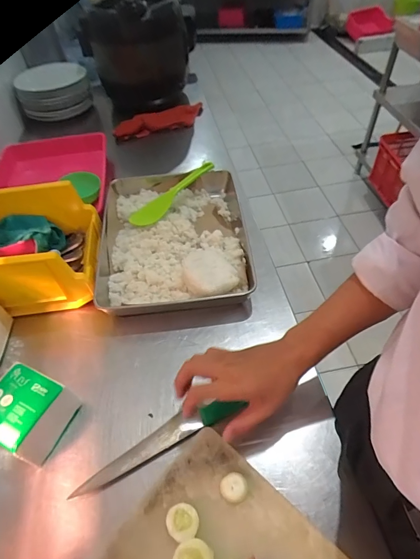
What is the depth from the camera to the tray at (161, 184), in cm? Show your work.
Edges: (95, 277), (256, 278)
Actual size parallel to the image plane ≈ 32.9 cm
Size in pixels = √((256 - 95)² + (278 - 277)²) = 161 px
Focal length ≈ 350 px
Depth = focal length × actual size / size in pixels = 350 × 32.9 / 161 = 71.5 cm
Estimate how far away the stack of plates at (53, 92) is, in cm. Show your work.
Edges: (15, 91), (91, 92)
Actual size parallel to the image plane ≈ 26.7 cm
Size in pixels = √((91 - 15)² + (92 - 91)²) = 76 px
Depth = focal length × actual size / size in pixels = 350 × 26.7 / 76 = 123.0 cm
